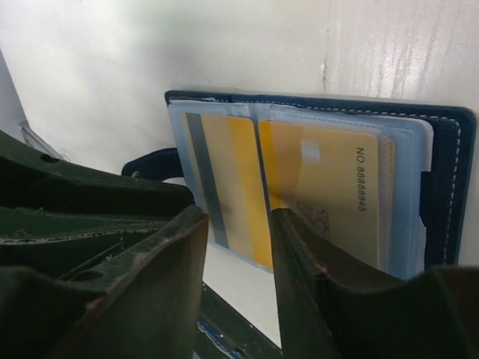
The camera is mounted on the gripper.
[request] To find the dark blue card holder located at [443, 184] in a copy of this photo flipped top-to-bottom, should you look on the left or right?
[reply] right
[request] If I flick the dark blue card holder located at [443, 184] sideways toward whichever left-or-right border of the image is farthest, does it go left or right?
[reply] left
